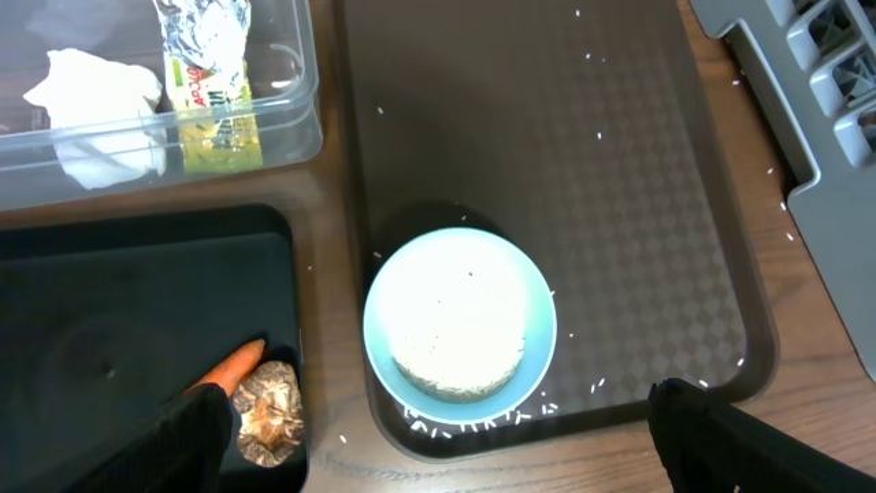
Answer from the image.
Q1. Would a robot be mistaken if it reported that the tissue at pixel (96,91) appears left of the carrot in the camera image? Answer in JSON.
A1. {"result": "no"}

Q2. Pulling a string tight with the carrot as the anchor and the tissue as the far end, which way does it stretch in the image, right or left? Answer in JSON.
A2. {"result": "left"}

Q3. If the image is covered over from the top downward, is the carrot hidden before the tissue? Answer in JSON.
A3. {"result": "no"}

